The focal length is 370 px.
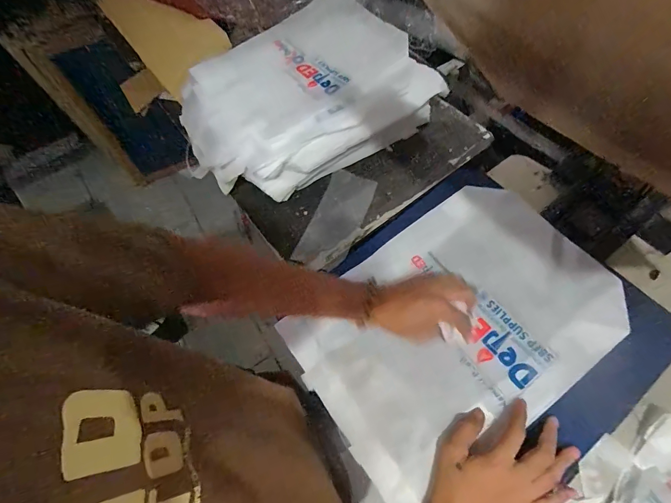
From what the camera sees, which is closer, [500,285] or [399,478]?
[399,478]

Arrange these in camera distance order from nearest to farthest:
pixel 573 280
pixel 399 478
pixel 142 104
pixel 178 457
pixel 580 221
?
1. pixel 178 457
2. pixel 399 478
3. pixel 573 280
4. pixel 580 221
5. pixel 142 104

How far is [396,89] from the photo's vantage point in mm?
722

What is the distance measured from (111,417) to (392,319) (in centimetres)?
30.4

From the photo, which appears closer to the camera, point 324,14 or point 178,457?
point 178,457

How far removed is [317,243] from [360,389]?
12.80 inches

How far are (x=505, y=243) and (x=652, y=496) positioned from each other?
1.229 feet

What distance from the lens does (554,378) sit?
1.439ft

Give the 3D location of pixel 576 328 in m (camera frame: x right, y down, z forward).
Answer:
(0.313, 0.100, 0.457)

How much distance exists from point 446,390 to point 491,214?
255 millimetres

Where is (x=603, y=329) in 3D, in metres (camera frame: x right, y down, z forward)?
(0.343, 0.099, 0.447)

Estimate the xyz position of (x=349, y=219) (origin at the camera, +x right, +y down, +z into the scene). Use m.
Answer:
(0.032, -0.066, 0.738)

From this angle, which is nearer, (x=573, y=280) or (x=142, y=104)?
(x=573, y=280)

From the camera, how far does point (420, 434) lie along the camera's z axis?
1.464 ft

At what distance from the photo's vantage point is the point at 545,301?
0.482 metres

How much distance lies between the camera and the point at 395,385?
18.80 inches

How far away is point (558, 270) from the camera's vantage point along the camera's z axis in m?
0.493

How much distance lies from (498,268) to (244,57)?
0.664 m

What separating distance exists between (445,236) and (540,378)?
222mm

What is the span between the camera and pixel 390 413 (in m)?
0.466

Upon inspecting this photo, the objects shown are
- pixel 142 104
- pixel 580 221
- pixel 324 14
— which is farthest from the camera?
pixel 142 104

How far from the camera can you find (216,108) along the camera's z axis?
78.7cm

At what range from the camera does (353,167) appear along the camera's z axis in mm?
815
